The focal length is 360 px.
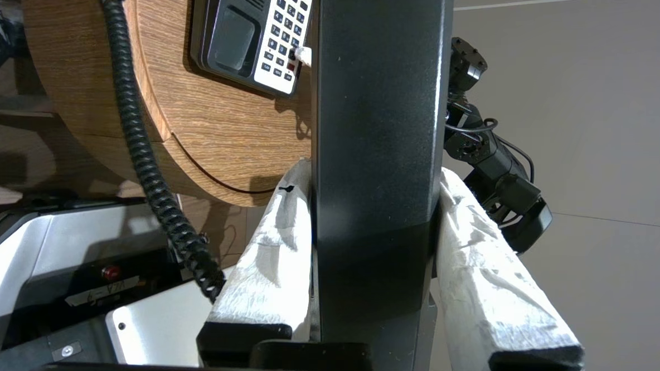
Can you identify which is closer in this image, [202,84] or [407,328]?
[407,328]

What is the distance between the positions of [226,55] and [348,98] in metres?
0.270

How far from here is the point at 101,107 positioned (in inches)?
12.85

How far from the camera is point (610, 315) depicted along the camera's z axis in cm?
78.2

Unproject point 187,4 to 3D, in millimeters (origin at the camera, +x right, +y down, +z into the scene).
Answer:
(-131, -166, 336)

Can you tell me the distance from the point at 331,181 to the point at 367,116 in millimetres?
24

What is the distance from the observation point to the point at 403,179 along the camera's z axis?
11.9 centimetres

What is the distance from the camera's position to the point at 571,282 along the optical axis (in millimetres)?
825

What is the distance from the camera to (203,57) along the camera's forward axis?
12.99 inches

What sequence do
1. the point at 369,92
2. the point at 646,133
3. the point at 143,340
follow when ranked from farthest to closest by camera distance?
the point at 646,133
the point at 143,340
the point at 369,92

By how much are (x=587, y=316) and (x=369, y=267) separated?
3.051 ft

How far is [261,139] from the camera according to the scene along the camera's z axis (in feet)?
1.465

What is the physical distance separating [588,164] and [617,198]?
95mm

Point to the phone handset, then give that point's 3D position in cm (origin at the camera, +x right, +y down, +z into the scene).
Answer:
(378,125), at (1.5, -1.9, 11.5)

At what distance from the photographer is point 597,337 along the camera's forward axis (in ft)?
2.598

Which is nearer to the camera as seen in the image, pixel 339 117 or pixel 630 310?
pixel 339 117

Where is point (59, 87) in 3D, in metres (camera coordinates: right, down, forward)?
(-0.250, -0.091, 0.338)

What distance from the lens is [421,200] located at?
0.120 metres
